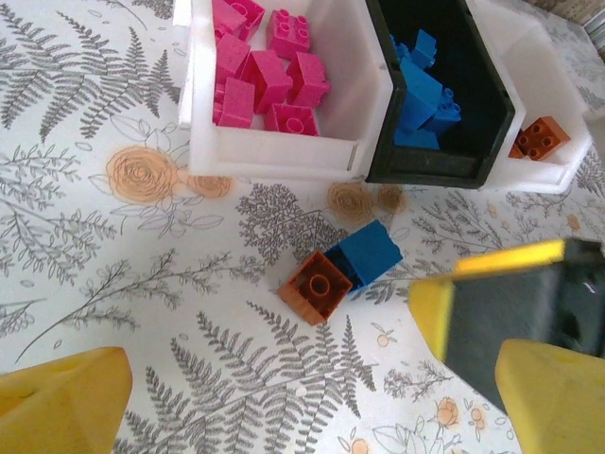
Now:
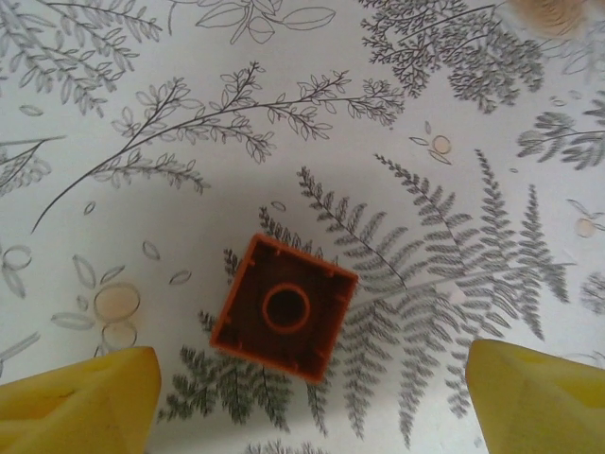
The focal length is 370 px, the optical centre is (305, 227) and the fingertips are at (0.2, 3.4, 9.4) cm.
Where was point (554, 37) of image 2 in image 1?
[355, 226]
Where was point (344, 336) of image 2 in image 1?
[225, 422]
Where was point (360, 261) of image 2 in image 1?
[236, 370]
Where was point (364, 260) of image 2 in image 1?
[238, 369]
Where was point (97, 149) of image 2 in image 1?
[67, 306]
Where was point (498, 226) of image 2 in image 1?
[327, 342]
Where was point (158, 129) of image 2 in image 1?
[108, 291]
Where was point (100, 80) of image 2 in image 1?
[74, 263]
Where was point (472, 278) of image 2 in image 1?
[310, 378]
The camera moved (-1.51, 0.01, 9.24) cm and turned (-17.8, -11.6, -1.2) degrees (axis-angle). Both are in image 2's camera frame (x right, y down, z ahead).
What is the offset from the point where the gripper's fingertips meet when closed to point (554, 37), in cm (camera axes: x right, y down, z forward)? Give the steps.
In image 1: (355, 226)
Lens distortion: small
With the camera's turn undone = (355, 226) rotated by (17.8, 11.6, 1.2) degrees = (441, 106)
Shift in x = 441 − 554 = -113 px
Pixels from centre = 441 − 305 = 136 px
Depth = (focal length × move right − pixels from centre × move ahead) ÷ shift = (370 × (-1.51) − 136 × 9.24) ÷ (-113) = (-558.7 − 1256.64) ÷ (-113) = -1815.34 ÷ (-113) = 16.1 cm
Right of the camera ≈ 11.0 cm
Down from the camera ≈ -8.4 cm
From the fingertips = (right, down, depth) − fingertips = (11.0, -8.4, 16.1) − (0.2, 3.4, 9.4) = (10.8, -11.8, 6.7) cm
Would the fingertips close on that exact spot? no
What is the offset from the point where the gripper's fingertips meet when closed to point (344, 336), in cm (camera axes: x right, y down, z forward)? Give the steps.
In image 1: (225, 422)
Lens distortion: small
With the camera's turn undone = (225, 422) rotated by (17.8, 11.6, 1.2) degrees = (303, 289)
Shift in y = 289 − 336 = -47 px
Pixels from centre = 289 − 227 = 62 px
Depth = (focal length × move down − pixels from centre × move ahead) ÷ shift = (370 × 0.01 − 62 × 9.24) ÷ (-47) = (3.7 − 572.88) ÷ (-47) = -569.18 ÷ (-47) = 12.1 cm
Right of the camera = (x − centre x) × depth ÷ focal length = (344 − 305) × 12.1 ÷ 370 = 1.3 cm
Down from the camera = (y − centre y) × depth ÷ focal length = (336 − 227) × 12.1 ÷ 370 = 3.6 cm
From the fingertips = (right, down, depth) − fingertips = (1.3, 3.6, 12.1) − (0.2, 3.4, 9.4) = (1.1, 0.2, 2.7) cm
Would the fingertips close on that exact spot? no
